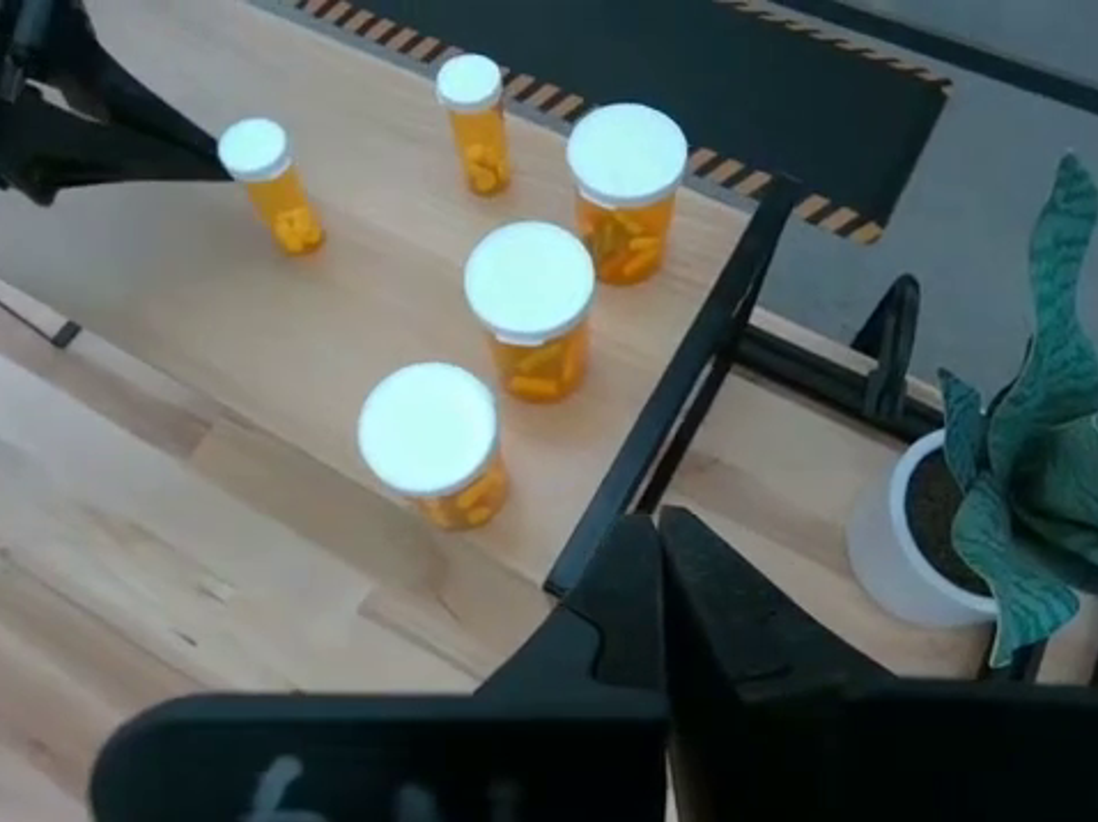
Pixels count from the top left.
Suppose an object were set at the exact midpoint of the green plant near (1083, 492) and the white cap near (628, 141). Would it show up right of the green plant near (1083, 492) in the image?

no

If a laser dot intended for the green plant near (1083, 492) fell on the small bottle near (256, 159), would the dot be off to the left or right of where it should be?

left

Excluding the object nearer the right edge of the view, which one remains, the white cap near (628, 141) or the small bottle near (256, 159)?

the small bottle

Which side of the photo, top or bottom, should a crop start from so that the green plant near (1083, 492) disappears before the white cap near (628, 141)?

bottom

